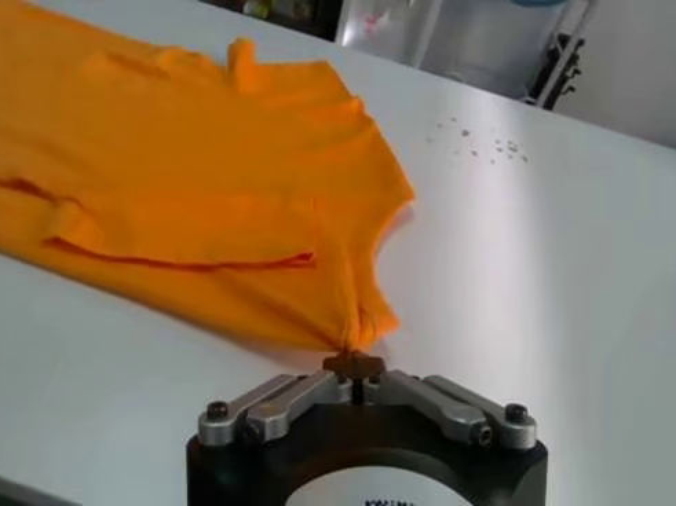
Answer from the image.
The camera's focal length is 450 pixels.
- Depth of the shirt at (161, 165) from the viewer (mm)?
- Approximately 336 millimeters
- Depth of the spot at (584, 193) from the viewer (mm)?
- Approximately 467 millimeters
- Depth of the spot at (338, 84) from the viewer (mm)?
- Approximately 477 millimeters
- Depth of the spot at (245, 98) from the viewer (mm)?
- Approximately 433 millimeters
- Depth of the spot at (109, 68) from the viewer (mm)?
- Approximately 419 millimeters
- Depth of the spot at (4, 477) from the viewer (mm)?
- Approximately 175 millimeters
